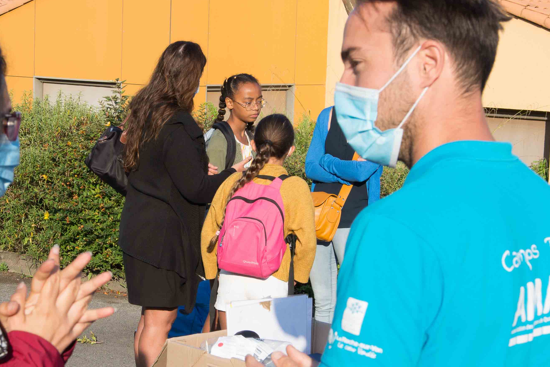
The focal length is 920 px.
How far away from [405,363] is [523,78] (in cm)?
1367

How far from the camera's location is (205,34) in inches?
647

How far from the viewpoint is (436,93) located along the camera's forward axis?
6.21 ft

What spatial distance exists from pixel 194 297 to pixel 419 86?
3.69 metres

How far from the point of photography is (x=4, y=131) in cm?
186

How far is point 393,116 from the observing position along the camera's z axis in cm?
194

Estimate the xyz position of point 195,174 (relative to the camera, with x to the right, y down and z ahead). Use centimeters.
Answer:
(-46, -5, 523)

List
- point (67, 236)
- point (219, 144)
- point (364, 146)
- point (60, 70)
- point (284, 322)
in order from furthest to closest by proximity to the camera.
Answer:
point (60, 70) → point (67, 236) → point (219, 144) → point (284, 322) → point (364, 146)

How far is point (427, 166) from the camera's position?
1841 millimetres

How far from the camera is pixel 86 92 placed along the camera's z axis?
1607 centimetres

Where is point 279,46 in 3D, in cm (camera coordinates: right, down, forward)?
(6, -260, 1767)

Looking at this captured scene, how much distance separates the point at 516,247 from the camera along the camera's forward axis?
1744mm

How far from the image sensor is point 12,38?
50.7 feet

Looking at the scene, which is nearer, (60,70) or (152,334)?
(152,334)

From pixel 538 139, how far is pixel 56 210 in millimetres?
8056

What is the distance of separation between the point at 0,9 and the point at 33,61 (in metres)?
1.04

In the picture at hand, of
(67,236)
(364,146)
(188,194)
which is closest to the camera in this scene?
(364,146)

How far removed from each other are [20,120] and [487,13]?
973 millimetres

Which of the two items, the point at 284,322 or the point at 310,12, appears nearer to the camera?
the point at 284,322

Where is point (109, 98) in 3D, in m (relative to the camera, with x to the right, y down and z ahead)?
(-2.00, -1.02, 10.91)

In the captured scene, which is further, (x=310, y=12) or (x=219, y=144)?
(x=310, y=12)

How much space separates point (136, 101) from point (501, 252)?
3.79 m

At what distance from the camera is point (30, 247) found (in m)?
10.1
